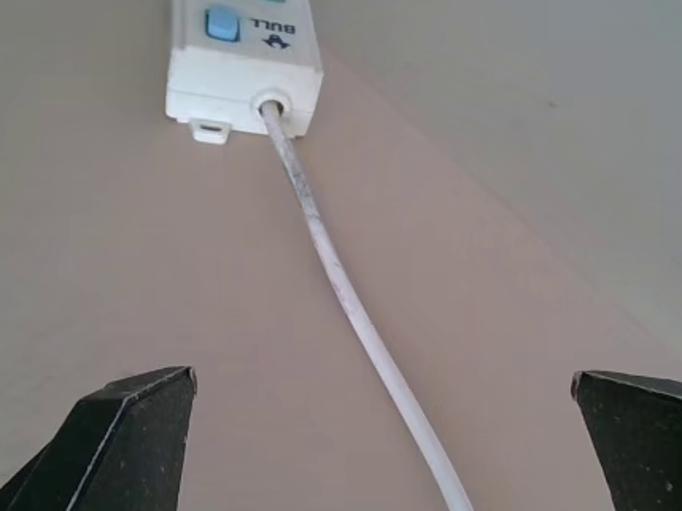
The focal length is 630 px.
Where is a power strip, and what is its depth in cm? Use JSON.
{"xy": [244, 39], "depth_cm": 25.3}
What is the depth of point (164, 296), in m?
0.22
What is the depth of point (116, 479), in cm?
7.0
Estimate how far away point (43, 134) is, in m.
0.24
